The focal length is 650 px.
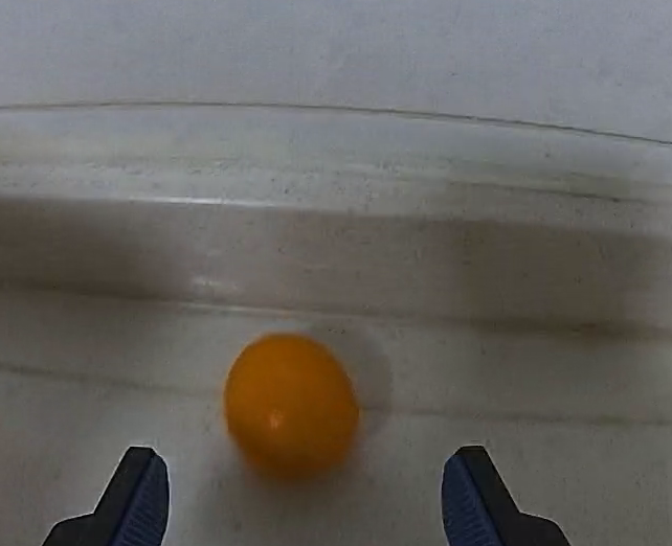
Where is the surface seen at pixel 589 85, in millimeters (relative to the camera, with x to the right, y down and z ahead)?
(57, -42, 133)

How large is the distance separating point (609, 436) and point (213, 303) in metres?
0.120

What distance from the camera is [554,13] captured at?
0.120 meters

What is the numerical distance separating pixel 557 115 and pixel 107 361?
139 mm

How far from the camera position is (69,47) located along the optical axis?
13.6 cm

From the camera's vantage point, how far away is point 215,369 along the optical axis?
6.98 inches

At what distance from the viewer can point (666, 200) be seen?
5.91 inches

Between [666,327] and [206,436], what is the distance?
0.450ft

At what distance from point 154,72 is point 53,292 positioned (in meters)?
0.086

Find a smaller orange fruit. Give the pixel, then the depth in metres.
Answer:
(291, 415), 0.142 metres

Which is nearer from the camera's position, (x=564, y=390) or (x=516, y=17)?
(x=516, y=17)

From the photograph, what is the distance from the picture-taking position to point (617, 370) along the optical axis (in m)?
0.176

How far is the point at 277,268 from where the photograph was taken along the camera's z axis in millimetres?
173

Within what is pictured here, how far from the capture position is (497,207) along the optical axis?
153mm

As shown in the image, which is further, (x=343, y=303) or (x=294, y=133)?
(x=343, y=303)

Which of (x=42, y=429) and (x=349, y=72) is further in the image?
(x=42, y=429)

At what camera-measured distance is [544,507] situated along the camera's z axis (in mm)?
153

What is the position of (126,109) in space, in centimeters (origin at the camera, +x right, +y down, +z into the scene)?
(-5.2, -4.1, 15.1)
